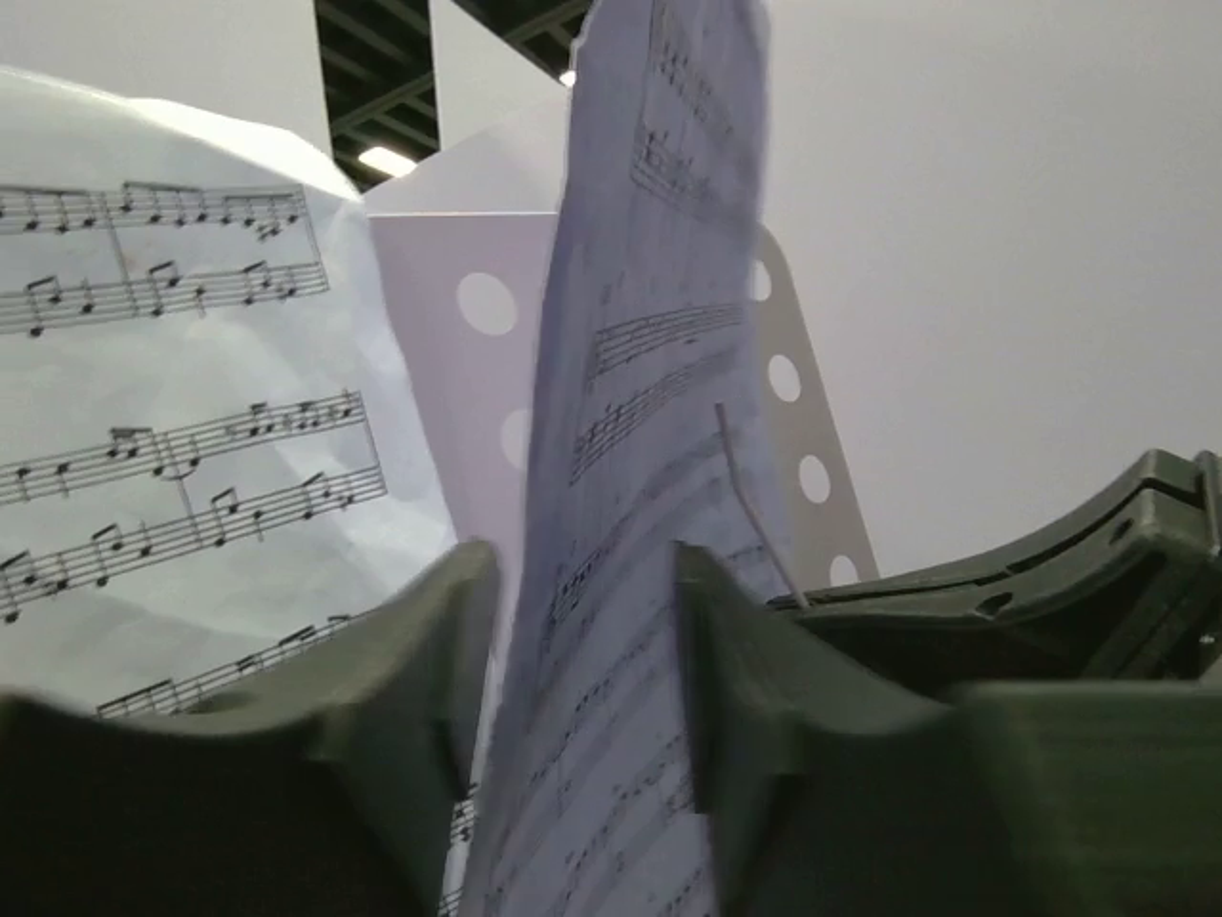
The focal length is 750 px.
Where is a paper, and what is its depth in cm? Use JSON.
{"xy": [218, 478], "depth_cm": 16.4}
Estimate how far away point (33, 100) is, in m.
0.15
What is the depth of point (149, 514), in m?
0.15
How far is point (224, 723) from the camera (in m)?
0.06
